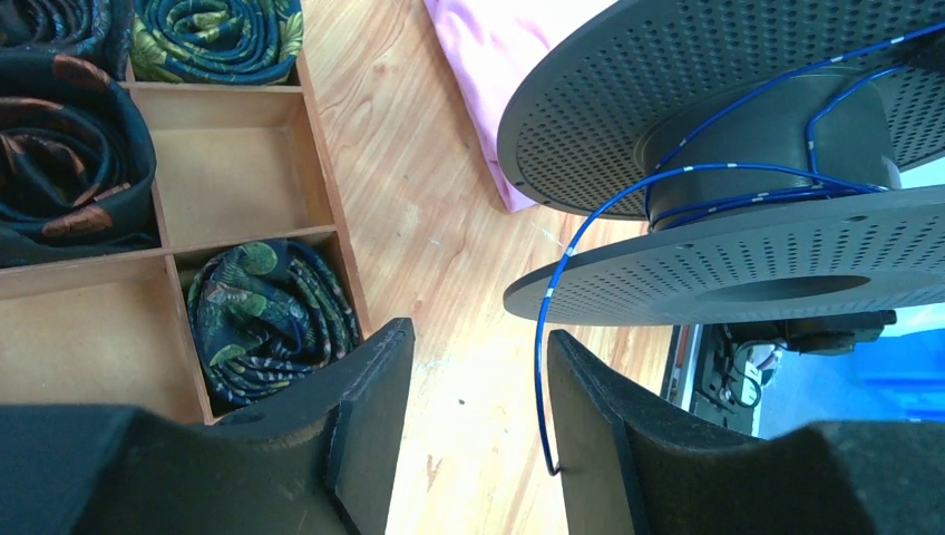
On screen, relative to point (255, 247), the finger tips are lower.
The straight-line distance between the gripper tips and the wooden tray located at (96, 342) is 8.4 inches.
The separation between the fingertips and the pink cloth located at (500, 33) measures 13.4 inches.
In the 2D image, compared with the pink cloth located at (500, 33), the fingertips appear lower.
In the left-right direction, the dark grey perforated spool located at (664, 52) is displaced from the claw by 2.0 inches right.
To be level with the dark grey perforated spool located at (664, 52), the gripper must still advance 2.1 inches.
